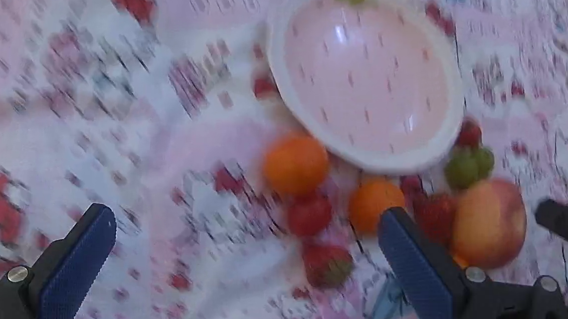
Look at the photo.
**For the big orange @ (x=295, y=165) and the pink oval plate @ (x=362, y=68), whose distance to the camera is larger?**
The pink oval plate, I'd say.

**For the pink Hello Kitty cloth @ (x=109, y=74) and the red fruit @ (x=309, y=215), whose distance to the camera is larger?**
The pink Hello Kitty cloth, I'd say.

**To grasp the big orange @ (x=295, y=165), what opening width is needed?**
Around 4.3 cm across.

